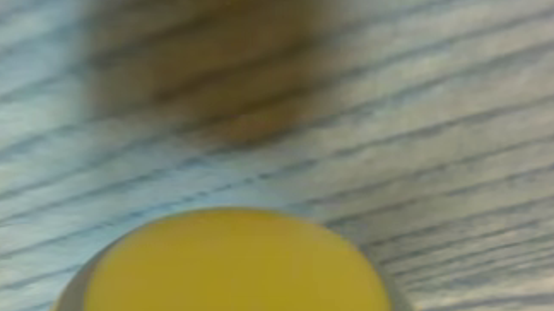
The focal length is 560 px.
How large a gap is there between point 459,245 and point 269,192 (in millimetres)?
52

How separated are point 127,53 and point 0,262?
64 millimetres

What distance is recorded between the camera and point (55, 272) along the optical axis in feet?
0.454

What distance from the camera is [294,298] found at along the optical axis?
0.065 m

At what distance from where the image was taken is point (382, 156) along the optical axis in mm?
136

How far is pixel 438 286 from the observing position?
5.96 inches

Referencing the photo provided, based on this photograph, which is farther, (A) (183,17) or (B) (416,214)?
(B) (416,214)

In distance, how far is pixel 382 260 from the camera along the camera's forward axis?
147 mm

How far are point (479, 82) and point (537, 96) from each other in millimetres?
14

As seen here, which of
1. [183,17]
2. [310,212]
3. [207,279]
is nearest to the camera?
[207,279]

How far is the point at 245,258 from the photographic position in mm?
68

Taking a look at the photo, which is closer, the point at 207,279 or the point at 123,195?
the point at 207,279

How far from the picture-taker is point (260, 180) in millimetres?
134

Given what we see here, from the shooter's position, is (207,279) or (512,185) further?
(512,185)

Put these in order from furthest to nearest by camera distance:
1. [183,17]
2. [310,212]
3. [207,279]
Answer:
1. [310,212]
2. [183,17]
3. [207,279]

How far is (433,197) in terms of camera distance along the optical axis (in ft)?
0.463

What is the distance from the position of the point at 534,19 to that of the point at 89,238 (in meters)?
0.114

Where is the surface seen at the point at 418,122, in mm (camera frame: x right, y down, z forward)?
(32, -7, 133)

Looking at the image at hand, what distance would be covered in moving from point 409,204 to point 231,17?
63 millimetres

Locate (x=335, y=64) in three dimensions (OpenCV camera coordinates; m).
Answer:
(0.013, -0.020, 0.126)

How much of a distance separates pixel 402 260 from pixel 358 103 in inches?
1.79

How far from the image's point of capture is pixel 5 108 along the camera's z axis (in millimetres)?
121

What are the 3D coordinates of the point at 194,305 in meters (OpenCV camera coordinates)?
(-0.010, 0.017, 0.063)
